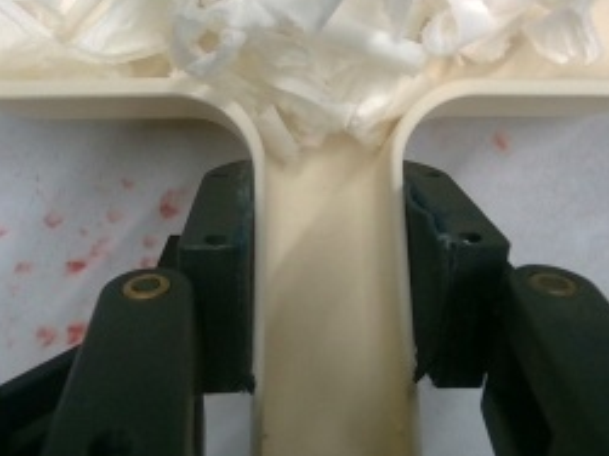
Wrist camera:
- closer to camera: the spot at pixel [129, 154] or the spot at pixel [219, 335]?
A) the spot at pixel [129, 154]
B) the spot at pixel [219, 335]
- B
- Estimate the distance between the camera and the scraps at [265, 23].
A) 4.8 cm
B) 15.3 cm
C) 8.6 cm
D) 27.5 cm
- C
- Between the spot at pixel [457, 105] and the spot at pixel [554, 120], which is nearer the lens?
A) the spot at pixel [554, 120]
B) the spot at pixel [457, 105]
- B
